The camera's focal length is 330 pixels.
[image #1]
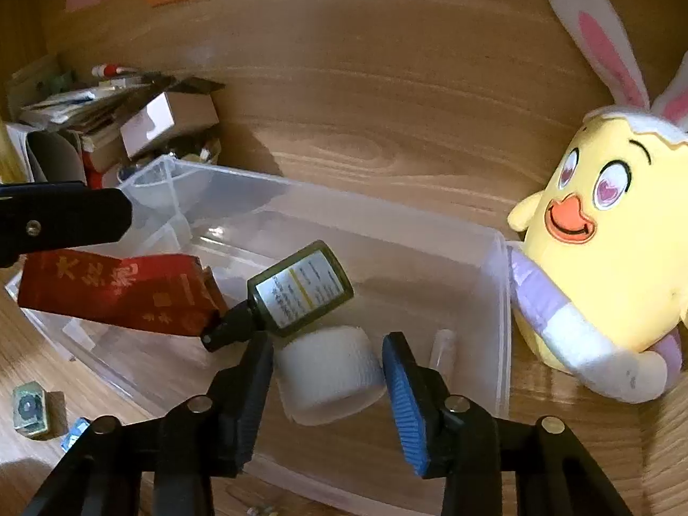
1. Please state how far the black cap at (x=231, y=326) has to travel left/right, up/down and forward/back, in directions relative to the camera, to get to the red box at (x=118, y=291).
left 6.5 cm, up 2.1 cm, back 2.3 cm
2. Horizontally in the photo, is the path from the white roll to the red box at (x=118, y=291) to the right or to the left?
left
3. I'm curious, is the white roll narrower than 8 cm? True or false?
true
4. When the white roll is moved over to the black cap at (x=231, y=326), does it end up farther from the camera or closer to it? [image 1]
farther
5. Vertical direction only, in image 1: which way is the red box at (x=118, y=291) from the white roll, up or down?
up
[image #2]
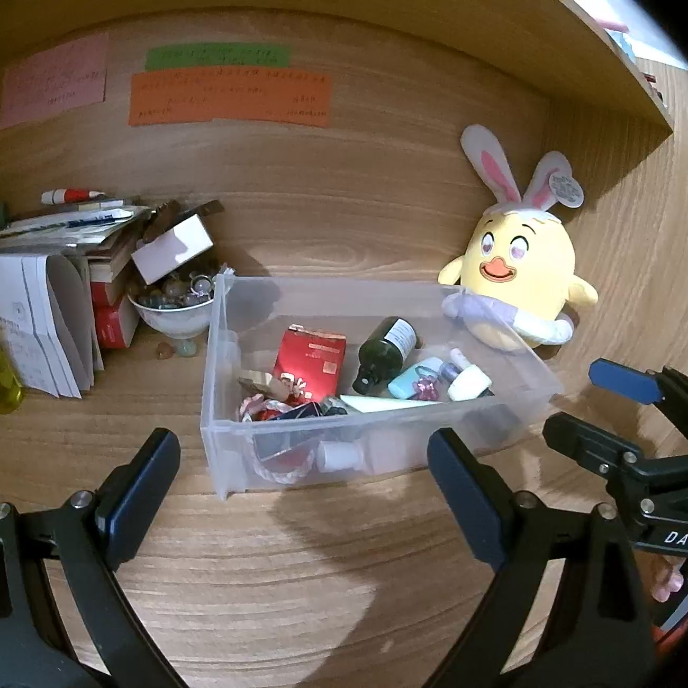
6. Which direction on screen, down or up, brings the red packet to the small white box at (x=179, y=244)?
up
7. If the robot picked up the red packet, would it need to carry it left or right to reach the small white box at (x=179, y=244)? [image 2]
left
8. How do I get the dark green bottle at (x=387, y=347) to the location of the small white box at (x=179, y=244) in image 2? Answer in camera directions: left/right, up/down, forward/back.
left 18.4 cm, up 9.2 cm, back 0.4 cm
